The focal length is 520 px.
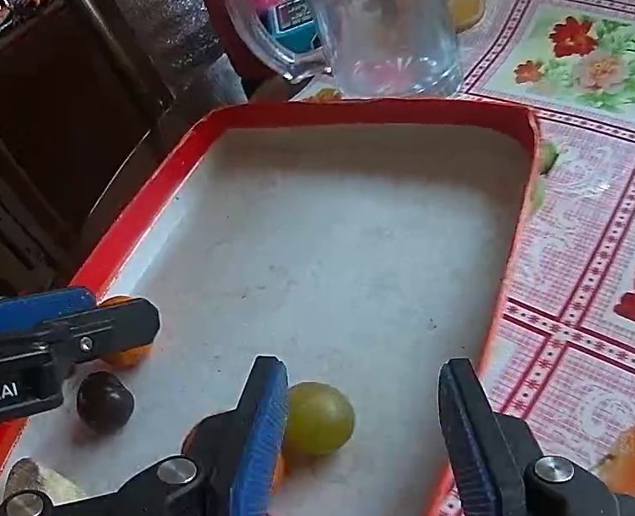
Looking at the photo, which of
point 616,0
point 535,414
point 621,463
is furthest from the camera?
point 616,0

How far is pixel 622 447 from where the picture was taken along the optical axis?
0.467 feet

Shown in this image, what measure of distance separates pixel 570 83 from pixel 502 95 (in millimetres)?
42

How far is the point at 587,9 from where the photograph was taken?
292 mm

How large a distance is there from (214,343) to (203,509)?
0.157 meters

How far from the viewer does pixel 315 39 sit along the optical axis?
365 millimetres

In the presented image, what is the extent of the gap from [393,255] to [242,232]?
0.285 feet

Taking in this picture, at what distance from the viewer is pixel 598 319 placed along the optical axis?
0.575 feet

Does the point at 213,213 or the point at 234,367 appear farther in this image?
the point at 213,213

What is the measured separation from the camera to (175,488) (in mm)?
77

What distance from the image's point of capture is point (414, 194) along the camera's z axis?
24.8 cm

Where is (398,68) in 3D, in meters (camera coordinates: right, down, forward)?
(0.045, -0.107, 0.278)

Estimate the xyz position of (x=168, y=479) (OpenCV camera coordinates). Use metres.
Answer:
(-0.025, 0.036, 0.078)

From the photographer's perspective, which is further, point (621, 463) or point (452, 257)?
point (452, 257)

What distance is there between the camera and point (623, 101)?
243mm

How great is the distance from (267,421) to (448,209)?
161 millimetres

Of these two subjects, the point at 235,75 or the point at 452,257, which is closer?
the point at 452,257

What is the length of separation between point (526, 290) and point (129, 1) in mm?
633

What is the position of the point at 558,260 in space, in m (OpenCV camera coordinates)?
(0.099, 0.002, 0.199)

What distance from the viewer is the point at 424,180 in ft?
0.826

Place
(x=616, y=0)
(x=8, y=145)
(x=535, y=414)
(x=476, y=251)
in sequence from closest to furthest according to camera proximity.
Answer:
(x=535, y=414)
(x=476, y=251)
(x=616, y=0)
(x=8, y=145)

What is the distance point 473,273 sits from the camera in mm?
207

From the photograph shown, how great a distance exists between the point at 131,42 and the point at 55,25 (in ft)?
1.593
